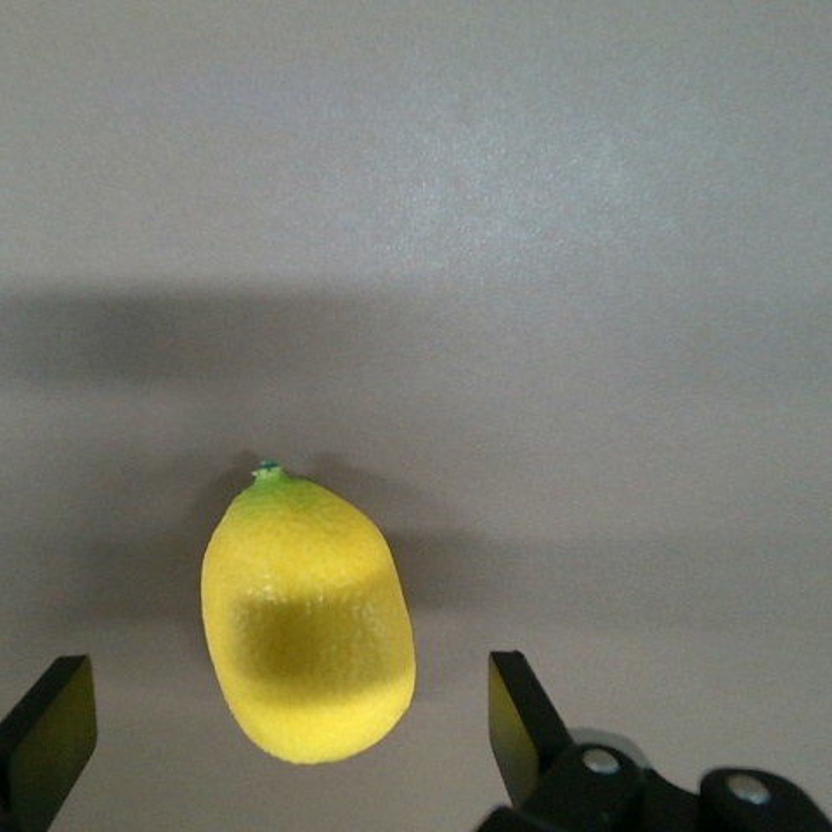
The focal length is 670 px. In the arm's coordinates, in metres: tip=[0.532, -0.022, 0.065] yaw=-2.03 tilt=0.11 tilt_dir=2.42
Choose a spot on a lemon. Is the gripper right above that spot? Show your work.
Lemon: pixel (304, 605)
Going straight down, the gripper lands at: (295, 647)
Gap right in the image: about 0.002 m
Gap up in the image: about 0.010 m
Image right, in the arm's axes = (cos(yaw), sin(yaw)) = (cos(-2.03), sin(-2.03)) = (-0.443, -0.896)
Image up, in the arm's axes = (-sin(yaw), cos(yaw)) = (0.896, -0.443)
Move = gap right * image right + gap up * image up = 0.002 * (-0.443, -0.896) + 0.010 * (0.896, -0.443) = (0.008, -0.006) m
Goal = tip + move = (0.532, -0.022) + (0.008, -0.006) = (0.540, -0.028) m
Length of the move = sqrt(0.008^2 + (-0.006)^2) = 0.010 m
Lined up (within 0.02 m)? 0.010 < 0.02, so yes
